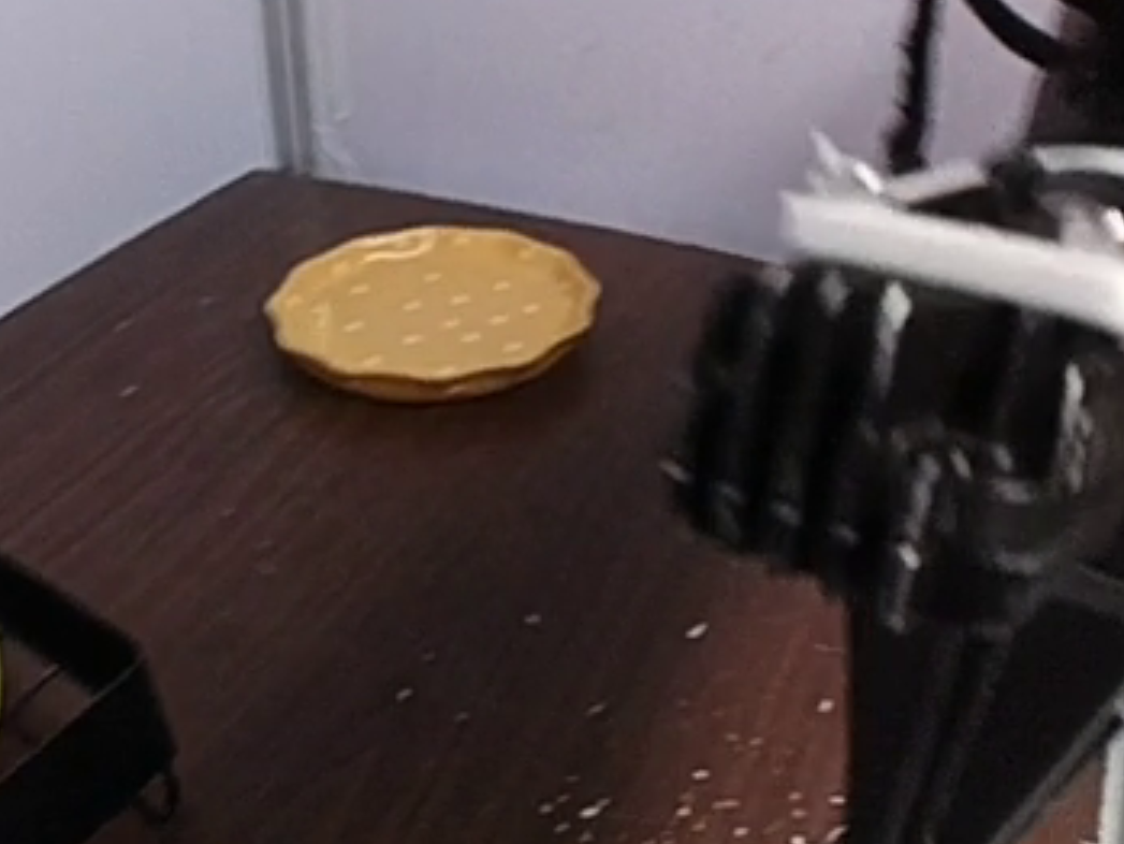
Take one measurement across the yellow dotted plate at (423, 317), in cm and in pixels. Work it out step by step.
Real span ≈ 19.4 cm
Edge pixels: (268, 315), (594, 315)
Span in the image = 594 - 268 = 326 px
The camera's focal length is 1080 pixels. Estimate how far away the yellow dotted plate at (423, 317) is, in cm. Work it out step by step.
Depth = focal length × real span / span in the image = 1080 × 19.4 / 326 = 64.3 cm
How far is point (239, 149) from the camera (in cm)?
89.5
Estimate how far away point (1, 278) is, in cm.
69.9
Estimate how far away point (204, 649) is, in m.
0.440
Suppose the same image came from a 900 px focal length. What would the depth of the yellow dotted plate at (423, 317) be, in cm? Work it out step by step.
Depth = focal length × real span / span in the image = 900 × 19.4 / 326 = 53.6 cm
